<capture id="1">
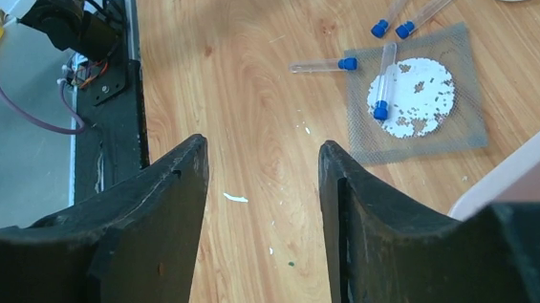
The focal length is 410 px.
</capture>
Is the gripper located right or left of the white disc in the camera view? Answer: Left.
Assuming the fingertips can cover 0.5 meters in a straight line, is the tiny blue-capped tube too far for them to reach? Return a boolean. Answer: False
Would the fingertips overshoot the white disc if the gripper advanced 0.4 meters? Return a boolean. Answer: True
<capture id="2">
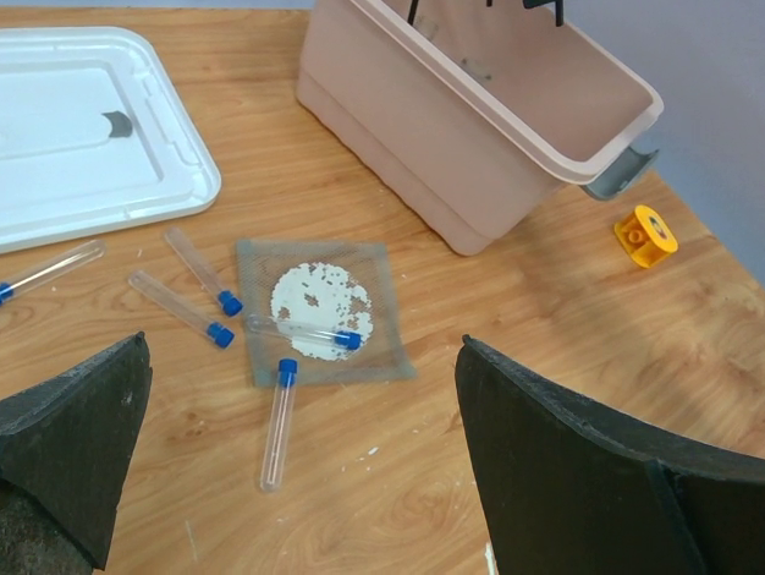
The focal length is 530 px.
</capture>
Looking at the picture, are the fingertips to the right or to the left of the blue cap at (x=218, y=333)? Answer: Right.
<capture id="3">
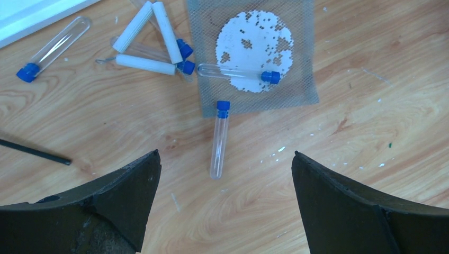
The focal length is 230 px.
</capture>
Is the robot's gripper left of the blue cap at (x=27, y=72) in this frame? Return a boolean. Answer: False
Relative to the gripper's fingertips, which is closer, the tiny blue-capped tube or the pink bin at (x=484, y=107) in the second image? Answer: The tiny blue-capped tube.
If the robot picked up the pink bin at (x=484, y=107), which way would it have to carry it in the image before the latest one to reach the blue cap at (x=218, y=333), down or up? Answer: Down.
